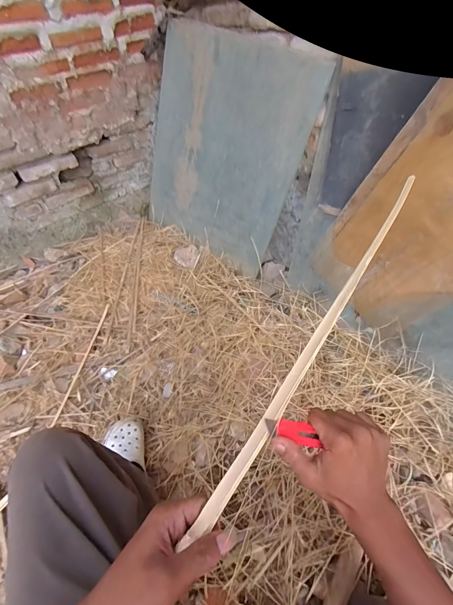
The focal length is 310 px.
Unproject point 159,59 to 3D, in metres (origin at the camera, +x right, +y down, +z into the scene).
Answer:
(-0.272, -0.988, 1.279)

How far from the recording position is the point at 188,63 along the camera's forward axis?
3.653ft

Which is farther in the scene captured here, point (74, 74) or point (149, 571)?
point (74, 74)

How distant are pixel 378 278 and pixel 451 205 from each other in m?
0.315

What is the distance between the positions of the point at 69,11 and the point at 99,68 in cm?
16.9

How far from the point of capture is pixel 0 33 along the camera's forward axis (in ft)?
3.194

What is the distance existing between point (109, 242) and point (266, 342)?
83.0cm

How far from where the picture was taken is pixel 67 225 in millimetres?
1396

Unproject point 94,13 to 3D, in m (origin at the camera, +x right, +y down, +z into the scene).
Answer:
(-0.456, -0.999, 1.086)

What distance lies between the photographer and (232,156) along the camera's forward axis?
45.28 inches

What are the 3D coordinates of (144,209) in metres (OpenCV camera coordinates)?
(-0.411, -0.467, 1.572)

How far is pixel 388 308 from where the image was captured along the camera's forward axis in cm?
99.9

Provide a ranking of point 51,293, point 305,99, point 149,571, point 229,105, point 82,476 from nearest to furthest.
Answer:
point 149,571
point 82,476
point 305,99
point 229,105
point 51,293

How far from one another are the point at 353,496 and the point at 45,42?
1483 mm

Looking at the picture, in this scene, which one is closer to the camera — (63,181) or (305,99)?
(305,99)

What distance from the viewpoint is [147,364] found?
1.040 metres

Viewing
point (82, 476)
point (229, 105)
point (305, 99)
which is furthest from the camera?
point (229, 105)

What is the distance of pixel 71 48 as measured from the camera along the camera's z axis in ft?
3.598

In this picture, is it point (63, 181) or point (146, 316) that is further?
point (63, 181)

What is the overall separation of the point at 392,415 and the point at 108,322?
3.081 feet

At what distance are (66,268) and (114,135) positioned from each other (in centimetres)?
60.8

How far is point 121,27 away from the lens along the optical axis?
1159 millimetres

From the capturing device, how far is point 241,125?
1079 millimetres
